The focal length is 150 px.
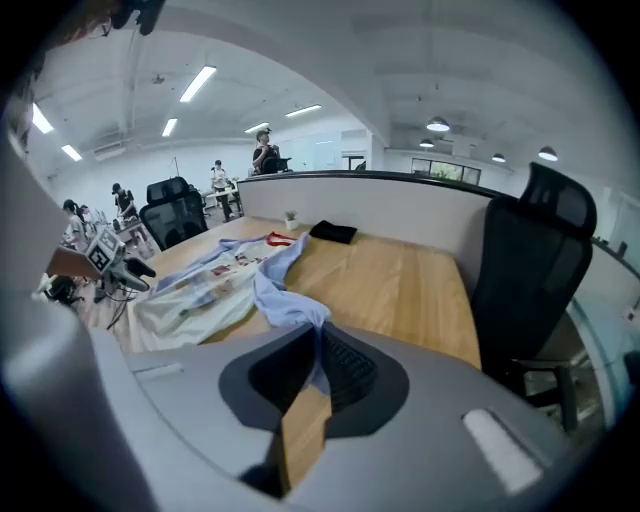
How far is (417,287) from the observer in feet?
1.14

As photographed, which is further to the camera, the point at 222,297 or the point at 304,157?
the point at 304,157

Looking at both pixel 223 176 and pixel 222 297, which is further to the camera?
pixel 223 176

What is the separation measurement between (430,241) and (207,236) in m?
1.07

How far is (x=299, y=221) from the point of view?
809mm

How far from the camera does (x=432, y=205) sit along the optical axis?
0.47 meters

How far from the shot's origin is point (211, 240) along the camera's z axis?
657mm

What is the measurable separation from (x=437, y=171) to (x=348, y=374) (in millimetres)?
6720

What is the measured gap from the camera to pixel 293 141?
4.82m

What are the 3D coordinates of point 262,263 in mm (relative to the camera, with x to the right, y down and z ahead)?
(-164, 37, 415)

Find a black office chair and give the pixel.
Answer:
(529, 269)

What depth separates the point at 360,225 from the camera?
648 mm

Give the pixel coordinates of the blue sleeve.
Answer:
[286, 301]

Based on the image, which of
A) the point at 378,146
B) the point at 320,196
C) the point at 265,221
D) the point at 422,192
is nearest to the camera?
the point at 422,192

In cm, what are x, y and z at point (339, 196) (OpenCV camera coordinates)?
(8.4, -23.6, 63.7)

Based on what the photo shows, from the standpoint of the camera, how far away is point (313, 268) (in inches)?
17.61

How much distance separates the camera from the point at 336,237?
598 millimetres

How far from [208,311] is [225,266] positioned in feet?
0.60

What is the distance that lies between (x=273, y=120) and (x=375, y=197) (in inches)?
246.32
